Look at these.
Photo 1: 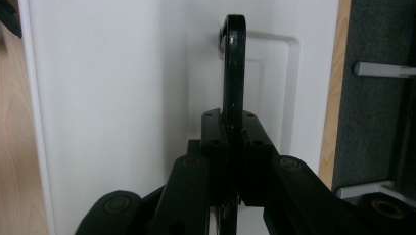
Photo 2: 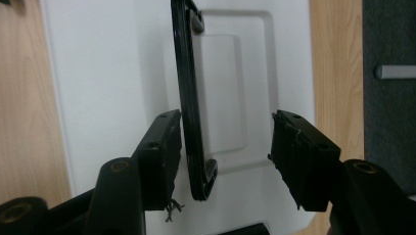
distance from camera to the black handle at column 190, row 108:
10 cm
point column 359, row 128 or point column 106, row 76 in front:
Point column 106, row 76
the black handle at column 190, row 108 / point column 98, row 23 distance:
9 cm
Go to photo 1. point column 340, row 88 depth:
39 cm
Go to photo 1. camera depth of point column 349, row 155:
131 cm
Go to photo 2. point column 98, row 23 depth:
14 cm
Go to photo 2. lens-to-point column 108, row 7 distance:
14 cm
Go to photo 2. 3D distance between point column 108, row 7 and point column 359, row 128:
41 cm
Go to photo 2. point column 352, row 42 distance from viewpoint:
36 cm
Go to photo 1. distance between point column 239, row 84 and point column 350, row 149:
148 cm
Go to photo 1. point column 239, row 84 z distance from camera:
9 cm
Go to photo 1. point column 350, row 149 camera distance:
131 cm
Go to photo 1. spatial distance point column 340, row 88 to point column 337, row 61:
5 cm
